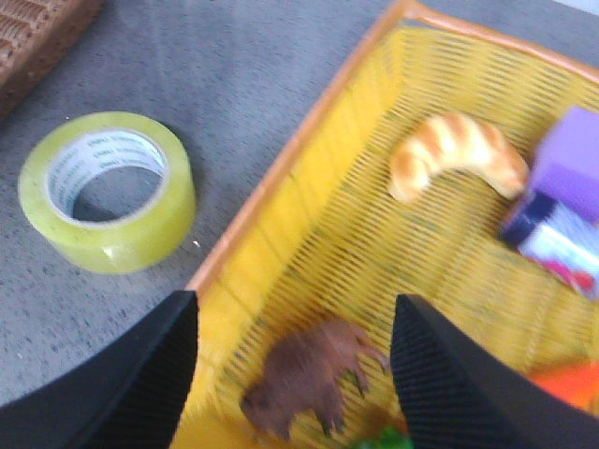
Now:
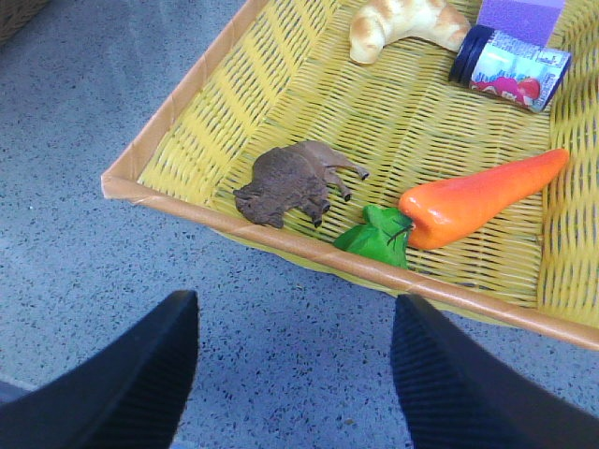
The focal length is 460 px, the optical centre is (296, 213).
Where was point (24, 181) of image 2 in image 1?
[15, 318]
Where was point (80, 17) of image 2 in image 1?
[91, 87]
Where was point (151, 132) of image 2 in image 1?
hidden
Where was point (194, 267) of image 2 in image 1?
out of view
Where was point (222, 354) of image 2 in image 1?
out of view
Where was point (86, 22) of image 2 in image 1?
[98, 97]
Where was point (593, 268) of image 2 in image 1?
out of view
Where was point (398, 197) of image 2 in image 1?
hidden
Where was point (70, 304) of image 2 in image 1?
out of view
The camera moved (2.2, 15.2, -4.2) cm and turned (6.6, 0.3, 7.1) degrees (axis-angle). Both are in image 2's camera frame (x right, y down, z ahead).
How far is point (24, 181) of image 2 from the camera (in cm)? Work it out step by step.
In image 1: (15, 318)
Lens distortion: small
Corrected for the turn = (15, 318) rotated by (-6.6, -0.3, -7.1) degrees = (20, 412)
Disparity in y = 412 − 181 = 231 px
Pixels from centre = 412 − 213 = 199 px
Depth = (focal length × move down − pixels from centre × move ahead) ÷ disparity = (460 × 15.2 − 199 × (-4.2)) ÷ 231 = (6992 − (-835.8)) ÷ 231 = 7827.8 ÷ 231 = 33.9 cm
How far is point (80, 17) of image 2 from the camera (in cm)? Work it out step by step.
In image 1: (91, 87)
Lens distortion: small
Corrected for the turn = (91, 87) rotated by (-6.6, -0.3, -7.1) degrees = (82, 168)
Disparity in y = 168 − 17 = 151 px
Pixels from centre = 168 − 213 = -45 px
Depth = (focal length × move down − pixels from centre × move ahead) ÷ disparity = (460 × 15.2 − (-45) × (-4.2)) ÷ 151 = (6992 − 189) ÷ 151 = 6803 ÷ 151 = 45.1 cm
